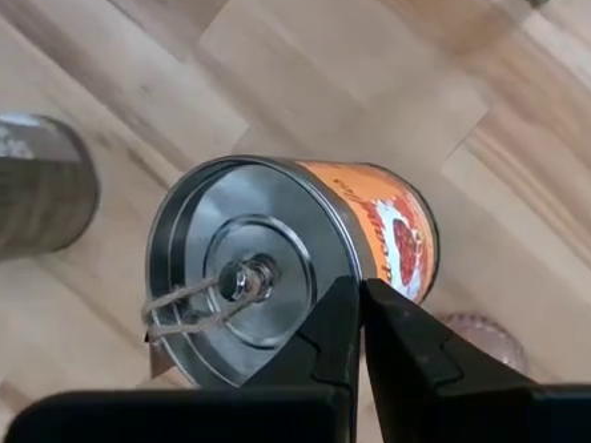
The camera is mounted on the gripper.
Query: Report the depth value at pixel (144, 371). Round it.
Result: About 10 inches.
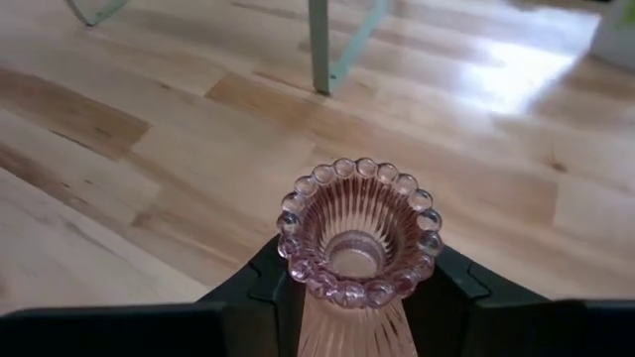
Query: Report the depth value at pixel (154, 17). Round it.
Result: About 14 inches.
